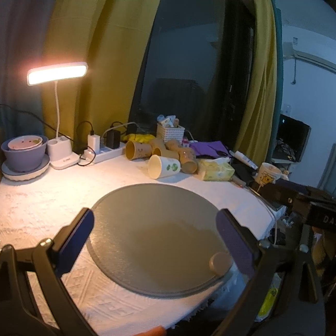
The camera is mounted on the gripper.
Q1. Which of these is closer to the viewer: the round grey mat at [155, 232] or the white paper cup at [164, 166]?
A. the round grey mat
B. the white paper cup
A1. A. the round grey mat

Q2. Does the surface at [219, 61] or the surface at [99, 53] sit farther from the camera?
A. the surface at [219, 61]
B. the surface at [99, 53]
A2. A. the surface at [219, 61]

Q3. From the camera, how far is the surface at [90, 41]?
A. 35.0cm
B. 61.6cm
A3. A. 35.0cm

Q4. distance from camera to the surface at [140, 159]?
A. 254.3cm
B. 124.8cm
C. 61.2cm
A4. C. 61.2cm

